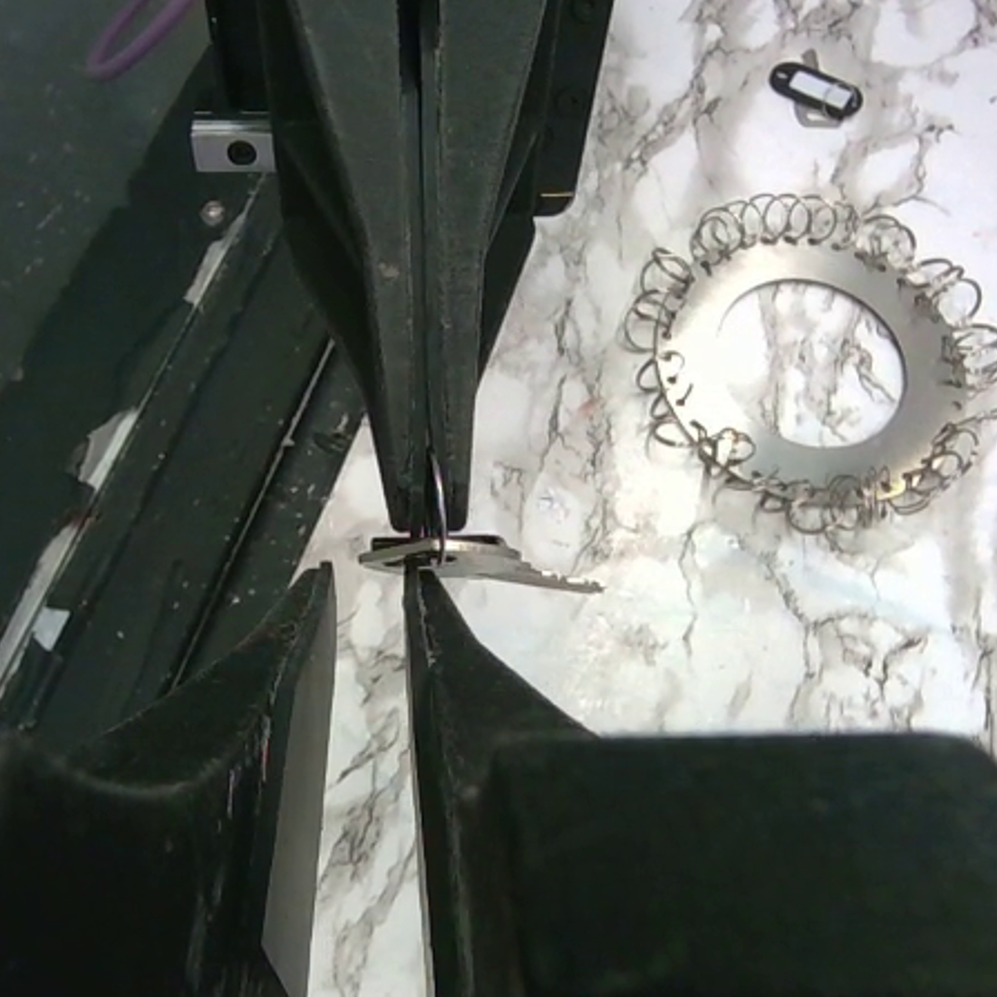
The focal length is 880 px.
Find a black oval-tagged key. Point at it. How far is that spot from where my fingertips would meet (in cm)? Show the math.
Where the fingertips would meet: at (369, 593), depth: about 14.9 cm
Black oval-tagged key: at (817, 92), depth: about 45.1 cm
Ahead = object depth - fingertip depth = 45.1 - 14.9 = 30.2 cm
Right of the fingertips: about 22.0 cm
Down from the fingertips: about -22.0 cm
Distance = sqrt(ahead^2 + right^2 + down^2) = sqrt(30.2^2 + 22.0^2 + (-22.0)^2) = 43.4 cm
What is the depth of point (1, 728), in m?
0.335
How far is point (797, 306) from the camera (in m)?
0.407
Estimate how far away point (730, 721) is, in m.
0.338
